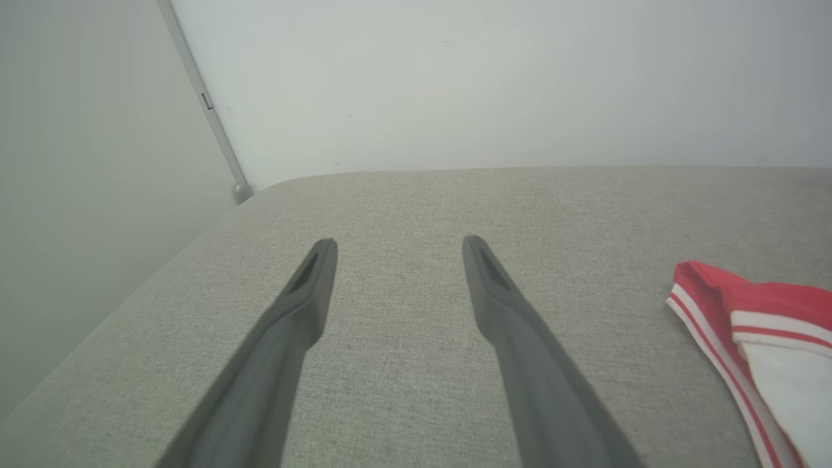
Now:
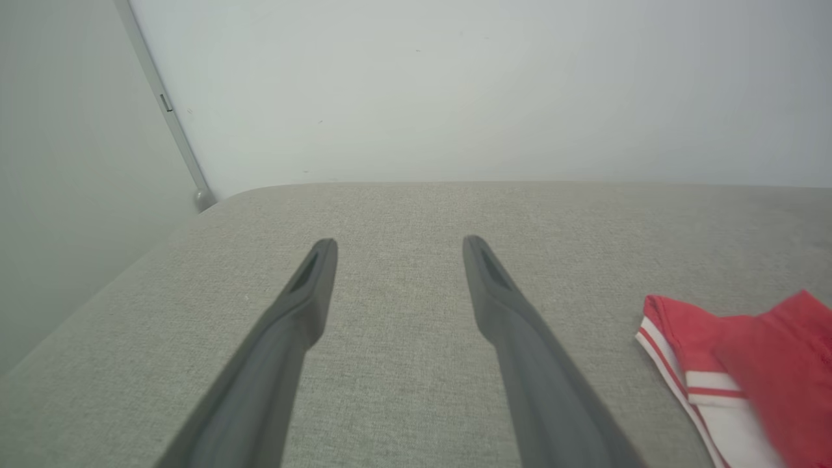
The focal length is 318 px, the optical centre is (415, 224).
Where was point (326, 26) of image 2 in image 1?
[356, 21]
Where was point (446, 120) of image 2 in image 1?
[473, 109]
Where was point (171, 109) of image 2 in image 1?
[212, 107]
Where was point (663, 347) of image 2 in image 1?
[693, 310]
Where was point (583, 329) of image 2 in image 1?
[613, 298]
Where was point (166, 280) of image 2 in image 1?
[219, 258]
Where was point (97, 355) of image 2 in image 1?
[164, 321]
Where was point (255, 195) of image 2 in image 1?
[293, 184]
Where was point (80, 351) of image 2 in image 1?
[148, 319]
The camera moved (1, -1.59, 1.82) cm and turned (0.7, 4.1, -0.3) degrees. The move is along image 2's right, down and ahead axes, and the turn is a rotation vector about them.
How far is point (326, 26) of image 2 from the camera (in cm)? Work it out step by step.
Same point in image 1: (356, 21)
Lens distortion: small
With the camera's turn undone = (356, 21) rotated by (-0.7, -4.1, 0.3) degrees = (334, 23)
Shift in x = 334 - 326 = 8 px, too small to triangulate
Depth by eye ≈ 55.3 cm
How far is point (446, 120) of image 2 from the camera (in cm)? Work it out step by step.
Same point in image 1: (473, 109)
Lens distortion: small
With the camera's turn undone = (473, 109) rotated by (-0.7, -4.1, 0.3) degrees = (450, 115)
Shift in y = 115 - 120 = -5 px, too small to triangulate
Depth by eye ≈ 60.8 cm
